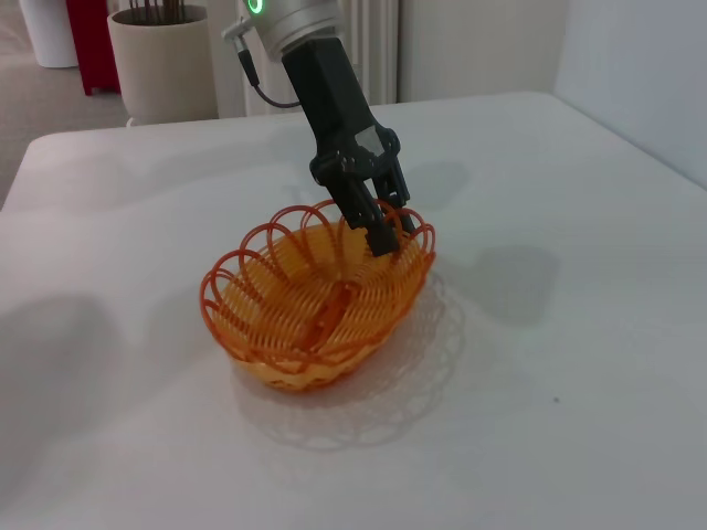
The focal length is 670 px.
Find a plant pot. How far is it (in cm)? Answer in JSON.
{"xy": [160, 56], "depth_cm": 179.1}
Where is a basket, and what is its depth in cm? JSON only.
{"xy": [310, 304], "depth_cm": 43.1}
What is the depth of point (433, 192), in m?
0.577
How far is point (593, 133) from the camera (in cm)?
69.0
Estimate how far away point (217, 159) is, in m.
0.643
